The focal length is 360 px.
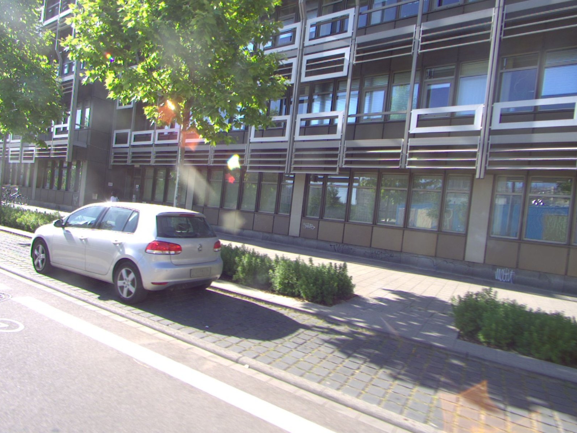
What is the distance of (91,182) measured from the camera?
2299 cm

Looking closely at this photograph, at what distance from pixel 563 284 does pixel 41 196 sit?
1231 inches

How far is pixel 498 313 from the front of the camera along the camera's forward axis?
5403 mm

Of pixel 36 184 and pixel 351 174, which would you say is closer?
pixel 351 174

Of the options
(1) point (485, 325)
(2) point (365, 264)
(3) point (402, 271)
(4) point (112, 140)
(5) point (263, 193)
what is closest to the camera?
(1) point (485, 325)

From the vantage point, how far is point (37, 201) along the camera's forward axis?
86.9 feet

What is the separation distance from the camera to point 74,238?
5.98 meters

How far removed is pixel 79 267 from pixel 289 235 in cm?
1161

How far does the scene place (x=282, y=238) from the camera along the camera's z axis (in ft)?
56.4

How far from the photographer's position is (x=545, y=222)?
53.5ft

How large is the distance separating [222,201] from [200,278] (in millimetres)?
14163

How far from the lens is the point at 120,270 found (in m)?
5.39

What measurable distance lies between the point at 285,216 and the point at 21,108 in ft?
37.6

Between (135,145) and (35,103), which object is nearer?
(35,103)

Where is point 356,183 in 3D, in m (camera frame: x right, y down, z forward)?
(2.96, -1.38, 15.68)

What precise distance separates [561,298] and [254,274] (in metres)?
8.94

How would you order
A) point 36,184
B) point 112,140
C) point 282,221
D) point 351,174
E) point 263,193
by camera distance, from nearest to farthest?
point 351,174 → point 282,221 → point 263,193 → point 112,140 → point 36,184

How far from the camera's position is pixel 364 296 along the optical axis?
7.71m

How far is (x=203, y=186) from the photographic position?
2074cm

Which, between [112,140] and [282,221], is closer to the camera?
[282,221]

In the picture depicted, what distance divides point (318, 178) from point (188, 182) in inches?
311

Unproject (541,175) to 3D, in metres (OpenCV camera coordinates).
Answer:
(8.15, -1.28, 11.87)

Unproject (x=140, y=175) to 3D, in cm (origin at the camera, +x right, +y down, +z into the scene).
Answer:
(-1028, -273, 2430)
